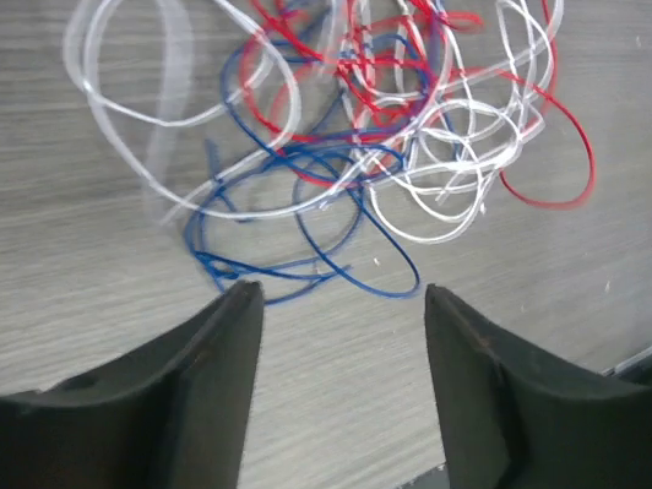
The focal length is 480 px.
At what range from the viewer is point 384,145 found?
0.783ft

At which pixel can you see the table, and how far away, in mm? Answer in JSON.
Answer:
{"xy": [70, 304], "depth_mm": 190}

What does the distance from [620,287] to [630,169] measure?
10.8 cm

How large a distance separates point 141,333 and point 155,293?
0.061 feet

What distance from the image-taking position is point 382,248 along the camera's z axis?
259mm

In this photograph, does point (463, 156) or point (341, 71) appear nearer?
point (341, 71)

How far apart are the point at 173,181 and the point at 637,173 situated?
0.354m

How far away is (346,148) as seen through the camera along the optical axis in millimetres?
229

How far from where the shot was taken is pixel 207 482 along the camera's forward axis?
0.093 meters

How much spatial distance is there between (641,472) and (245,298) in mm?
95

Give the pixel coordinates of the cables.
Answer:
(389, 121)

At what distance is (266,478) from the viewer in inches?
10.47

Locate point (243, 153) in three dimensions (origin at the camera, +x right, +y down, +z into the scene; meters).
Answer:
(-0.035, -0.038, 0.205)

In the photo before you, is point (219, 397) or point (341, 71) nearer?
point (219, 397)

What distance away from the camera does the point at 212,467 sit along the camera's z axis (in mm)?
97

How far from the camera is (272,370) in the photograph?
24.7 centimetres

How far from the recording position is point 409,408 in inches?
12.17

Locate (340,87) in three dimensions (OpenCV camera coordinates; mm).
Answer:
(7, -72, 218)

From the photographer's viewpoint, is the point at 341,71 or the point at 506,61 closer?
the point at 341,71
